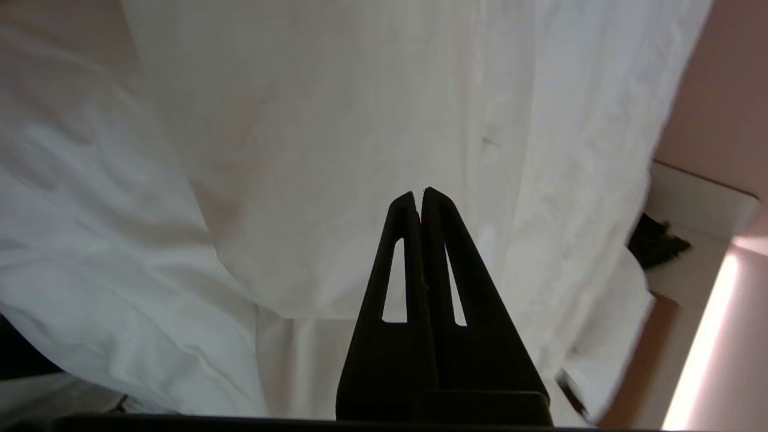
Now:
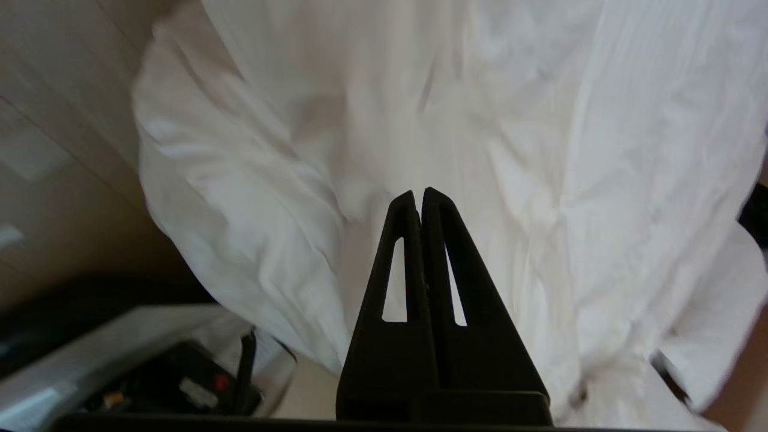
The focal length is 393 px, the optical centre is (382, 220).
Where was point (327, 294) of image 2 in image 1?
[213, 383]
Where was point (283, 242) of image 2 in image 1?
[146, 334]
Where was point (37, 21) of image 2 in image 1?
out of view
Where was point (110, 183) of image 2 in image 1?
out of view
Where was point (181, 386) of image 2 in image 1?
out of view
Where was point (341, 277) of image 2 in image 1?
[230, 364]
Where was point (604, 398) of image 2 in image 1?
hidden
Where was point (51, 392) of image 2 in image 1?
out of view
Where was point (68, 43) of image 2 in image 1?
out of view
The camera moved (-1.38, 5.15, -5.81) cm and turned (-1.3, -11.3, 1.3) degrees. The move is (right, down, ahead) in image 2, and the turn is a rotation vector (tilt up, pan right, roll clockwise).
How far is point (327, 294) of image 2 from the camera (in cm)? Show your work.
In image 1: (213, 383)
Lens distortion: small
With the camera's turn undone = (213, 383) rotated by (1.3, 11.3, -1.3) degrees = (303, 366)
Disparity in y = 366 - 294 = 72 px
Pixels from centre = 366 - 220 = 146 px
Depth = (focal length * move down - pixels from centre * move ahead) / disparity = (393 * 5.15 - 146 * (-5.81)) / 72 = (2023.95 - (-848.26)) / 72 = 2872.21 / 72 = 39.9 cm
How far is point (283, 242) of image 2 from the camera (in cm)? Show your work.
In image 1: (146, 334)
Lens distortion: small
With the camera's turn undone = (146, 334) rotated by (1.3, 11.3, -1.3) degrees = (245, 319)
Disparity in y = 319 - 242 = 77 px
Pixels from centre = 319 - 220 = 99 px
Depth = (focal length * move down - pixels from centre * move ahead) / disparity = (393 * 5.15 - 99 * (-5.81)) / 77 = (2023.95 - (-575.19)) / 77 = 2599.14 / 77 = 33.8 cm
